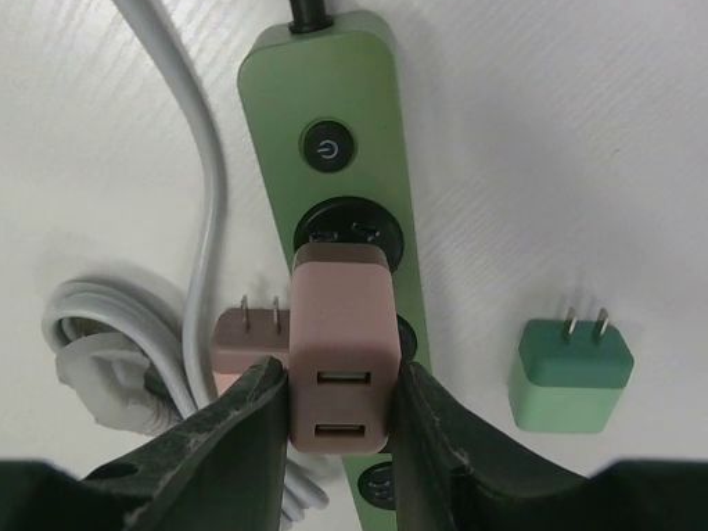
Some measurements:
Sliding the green power strip over to the teal plug would move it in the image in this vertical direction: down.
If the green power strip were picked up and set down at the teal plug, it would have traveled across the image to the right.
